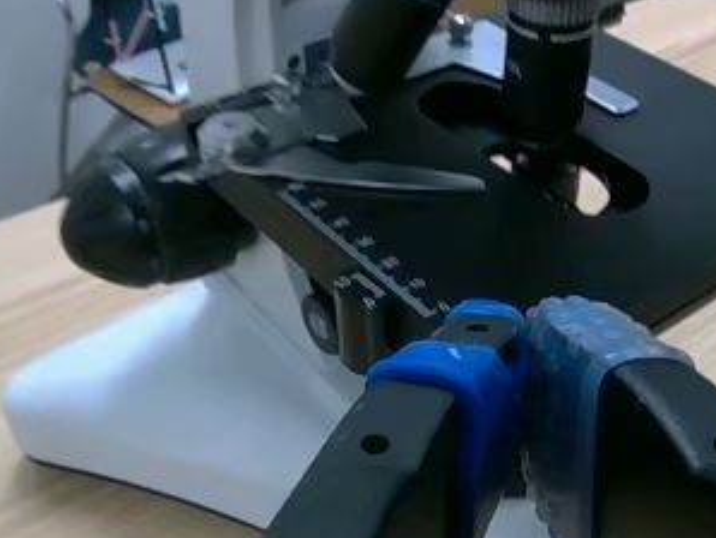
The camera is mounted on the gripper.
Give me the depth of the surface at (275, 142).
About 26.0cm.
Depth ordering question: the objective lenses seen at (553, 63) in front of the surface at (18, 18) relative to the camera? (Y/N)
Y.
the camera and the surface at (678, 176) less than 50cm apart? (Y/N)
Y.
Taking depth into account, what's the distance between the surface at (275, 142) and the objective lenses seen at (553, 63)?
Roughly 7.6cm in a straight line.
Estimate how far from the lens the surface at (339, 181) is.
Roughly 24.6cm from the viewpoint.
